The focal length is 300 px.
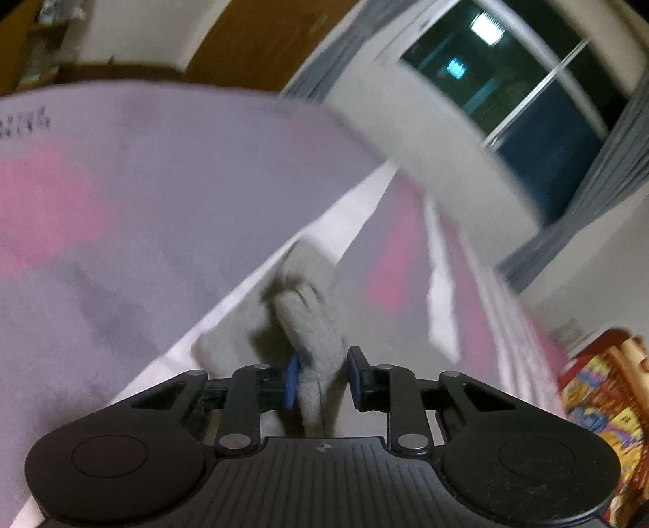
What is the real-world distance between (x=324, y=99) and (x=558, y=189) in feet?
5.690

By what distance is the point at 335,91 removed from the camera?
5.396 ft

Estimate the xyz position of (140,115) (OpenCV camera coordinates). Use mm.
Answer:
(-183, -167, 224)

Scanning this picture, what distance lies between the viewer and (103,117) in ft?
0.613

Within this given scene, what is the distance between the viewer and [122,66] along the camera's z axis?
1.276 metres

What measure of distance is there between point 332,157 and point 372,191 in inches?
3.96

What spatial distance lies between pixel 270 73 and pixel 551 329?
8.435 ft

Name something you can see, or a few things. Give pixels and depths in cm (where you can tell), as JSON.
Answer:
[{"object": "grey pants", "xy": [308, 321]}, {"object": "pink bedspread", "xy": [122, 195], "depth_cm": 16.7}]

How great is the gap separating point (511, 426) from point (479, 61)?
221.0cm

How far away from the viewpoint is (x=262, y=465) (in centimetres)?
5.4

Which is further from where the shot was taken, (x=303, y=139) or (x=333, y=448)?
(x=303, y=139)

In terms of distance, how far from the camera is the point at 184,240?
7.09 inches

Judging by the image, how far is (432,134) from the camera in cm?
166.1

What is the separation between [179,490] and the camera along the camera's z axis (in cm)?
4.2

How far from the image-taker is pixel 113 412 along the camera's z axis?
2.36 inches

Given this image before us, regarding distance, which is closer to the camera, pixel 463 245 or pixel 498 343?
pixel 498 343

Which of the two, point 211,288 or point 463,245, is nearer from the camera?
point 211,288

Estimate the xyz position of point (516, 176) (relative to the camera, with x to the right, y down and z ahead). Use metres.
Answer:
(1.297, -0.731, 1.664)
